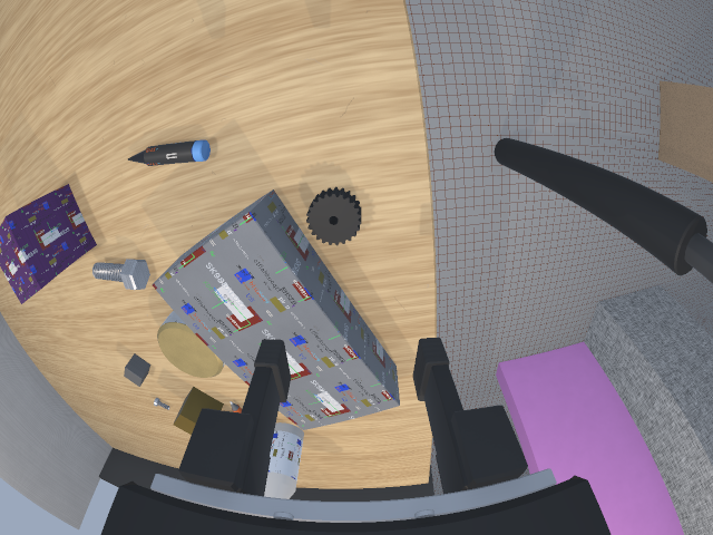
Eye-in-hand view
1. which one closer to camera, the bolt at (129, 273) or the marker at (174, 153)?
marker
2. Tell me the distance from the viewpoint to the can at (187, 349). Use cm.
27.6
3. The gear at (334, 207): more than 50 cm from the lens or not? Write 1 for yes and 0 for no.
0
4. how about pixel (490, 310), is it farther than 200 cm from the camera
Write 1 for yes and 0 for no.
0
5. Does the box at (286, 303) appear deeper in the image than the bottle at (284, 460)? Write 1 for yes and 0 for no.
0
